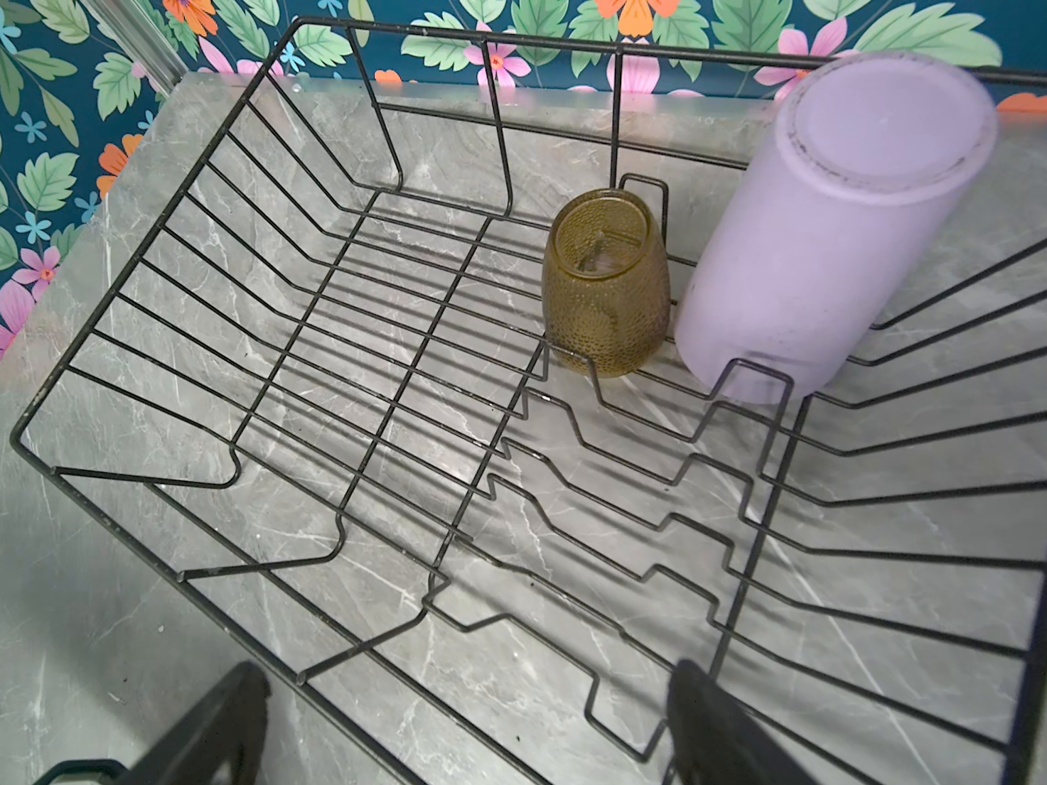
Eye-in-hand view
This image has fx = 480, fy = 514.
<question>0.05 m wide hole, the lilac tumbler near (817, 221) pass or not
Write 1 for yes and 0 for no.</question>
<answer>0</answer>
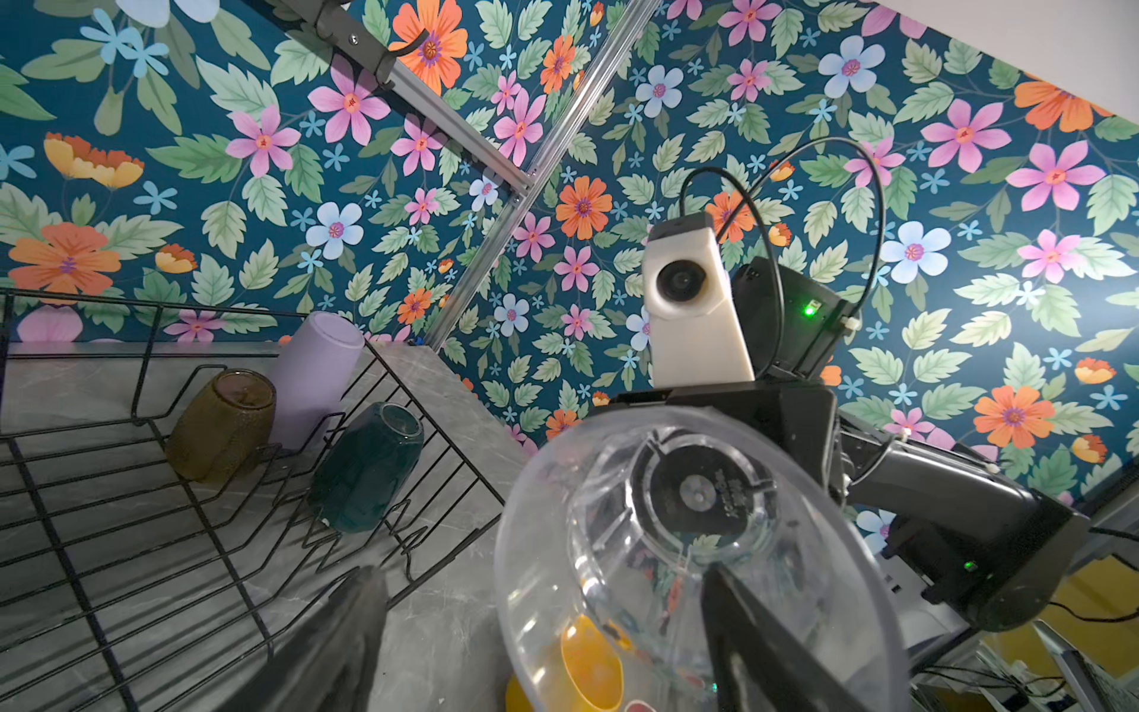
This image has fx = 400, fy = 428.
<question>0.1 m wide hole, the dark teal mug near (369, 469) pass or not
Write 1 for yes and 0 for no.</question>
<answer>1</answer>
